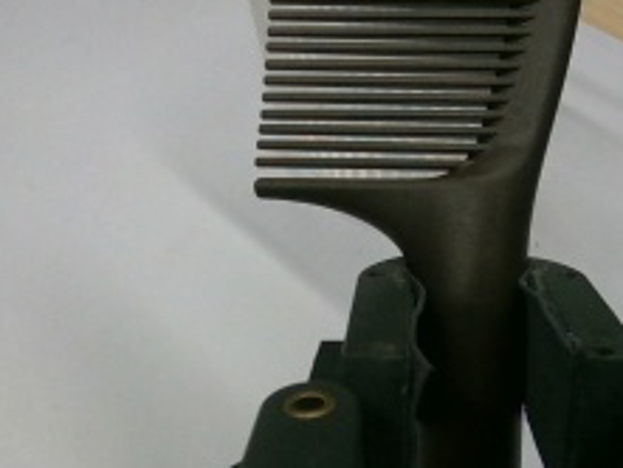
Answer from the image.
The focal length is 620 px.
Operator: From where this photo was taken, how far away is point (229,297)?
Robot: 10.4 inches
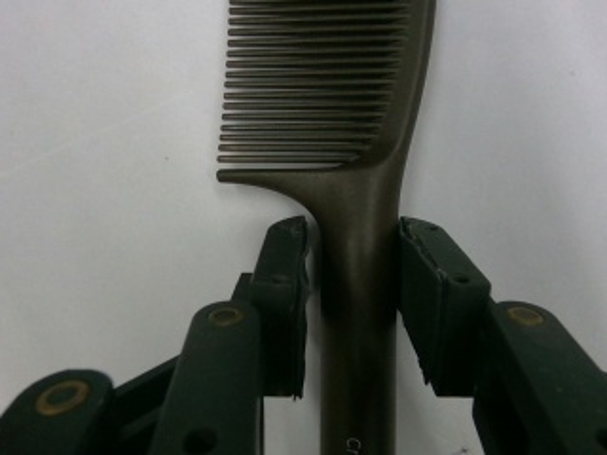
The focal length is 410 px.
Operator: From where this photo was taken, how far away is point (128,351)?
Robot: 4.6 inches
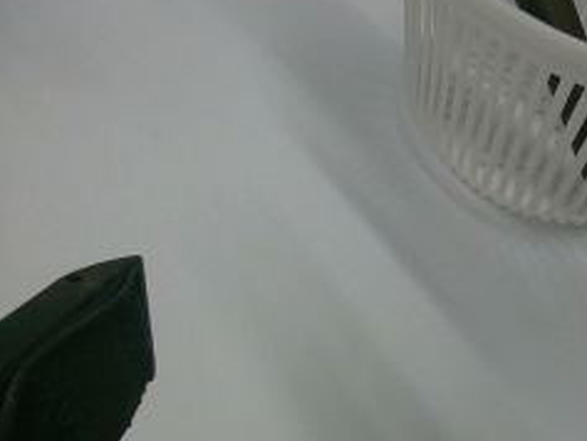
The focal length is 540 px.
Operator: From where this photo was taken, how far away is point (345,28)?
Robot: 11.1 inches
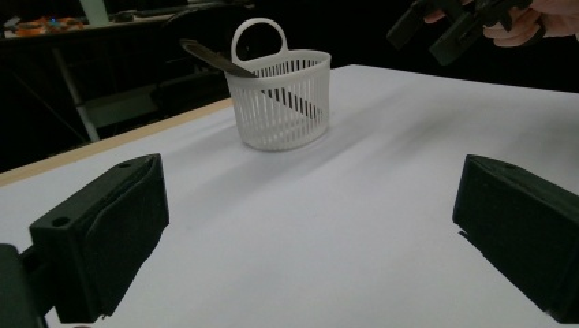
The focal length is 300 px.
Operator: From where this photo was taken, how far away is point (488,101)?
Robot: 18.5 inches
